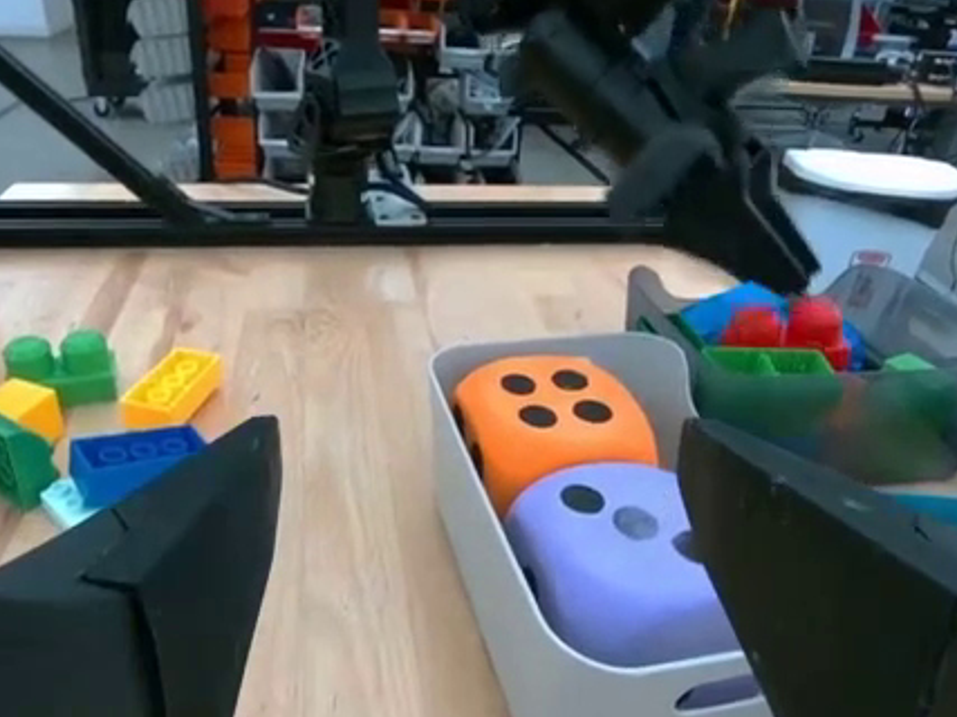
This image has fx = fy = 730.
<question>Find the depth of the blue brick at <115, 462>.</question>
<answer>About 367mm.</answer>
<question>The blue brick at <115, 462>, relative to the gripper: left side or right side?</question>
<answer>Left.</answer>
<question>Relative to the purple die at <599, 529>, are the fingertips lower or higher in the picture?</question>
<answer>Higher.</answer>
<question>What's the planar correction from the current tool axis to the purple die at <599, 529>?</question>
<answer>Right 54mm and down 103mm.</answer>
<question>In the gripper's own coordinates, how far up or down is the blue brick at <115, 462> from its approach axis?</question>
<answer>Down 139mm.</answer>
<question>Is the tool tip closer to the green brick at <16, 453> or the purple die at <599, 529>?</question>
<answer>The purple die.</answer>
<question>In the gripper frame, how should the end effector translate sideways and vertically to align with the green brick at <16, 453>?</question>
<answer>Left 208mm and down 128mm.</answer>
